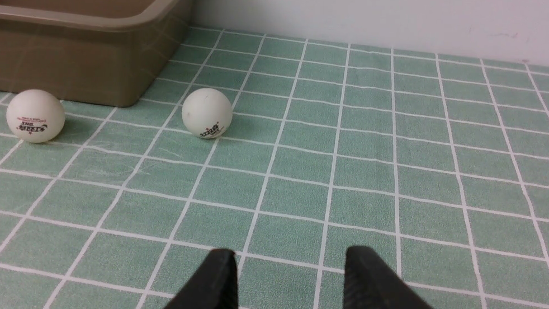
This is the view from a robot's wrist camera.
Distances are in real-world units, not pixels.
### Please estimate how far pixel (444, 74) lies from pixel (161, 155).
31.5 cm

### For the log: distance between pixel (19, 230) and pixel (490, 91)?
43.7 cm

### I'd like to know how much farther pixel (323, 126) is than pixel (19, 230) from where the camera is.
12.0 cm

